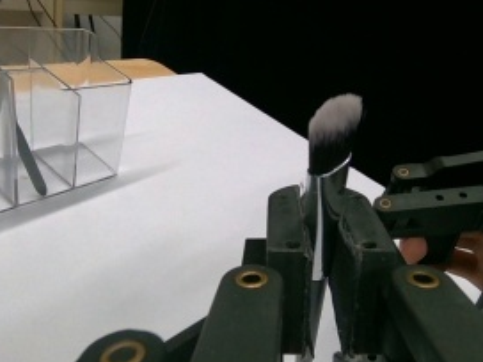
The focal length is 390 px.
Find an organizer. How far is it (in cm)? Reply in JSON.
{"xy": [41, 87], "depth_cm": 22.6}
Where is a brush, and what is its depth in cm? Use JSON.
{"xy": [334, 123], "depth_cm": 8.4}
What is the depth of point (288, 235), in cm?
8.3
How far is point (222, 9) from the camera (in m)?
1.118
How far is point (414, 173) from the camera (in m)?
0.183
